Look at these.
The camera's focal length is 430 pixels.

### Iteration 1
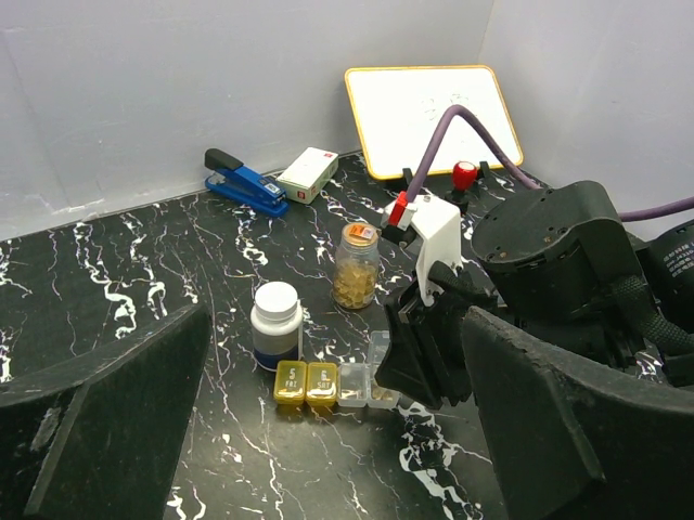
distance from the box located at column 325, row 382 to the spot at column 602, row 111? 25.3 in

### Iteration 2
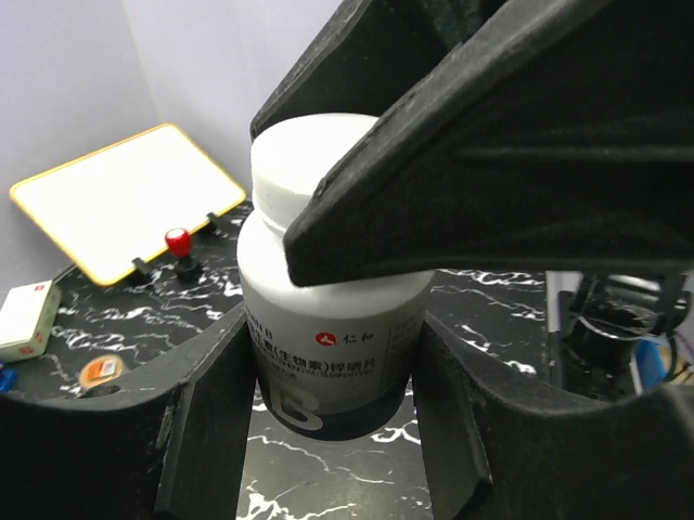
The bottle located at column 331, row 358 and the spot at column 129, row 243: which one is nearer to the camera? the bottle located at column 331, row 358
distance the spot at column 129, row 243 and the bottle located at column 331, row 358 24.7 in
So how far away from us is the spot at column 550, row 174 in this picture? 2.7 in
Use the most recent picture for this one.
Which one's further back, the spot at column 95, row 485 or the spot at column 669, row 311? the spot at column 669, row 311
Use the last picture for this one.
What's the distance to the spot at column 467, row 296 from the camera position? 22.3 in
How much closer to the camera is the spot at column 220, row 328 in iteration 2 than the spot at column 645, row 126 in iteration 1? 20.6 in
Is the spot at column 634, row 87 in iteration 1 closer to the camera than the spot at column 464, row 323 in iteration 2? no
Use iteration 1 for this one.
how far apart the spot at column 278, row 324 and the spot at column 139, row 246 11.1 in
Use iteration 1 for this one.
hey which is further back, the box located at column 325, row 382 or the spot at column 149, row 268 the spot at column 149, row 268
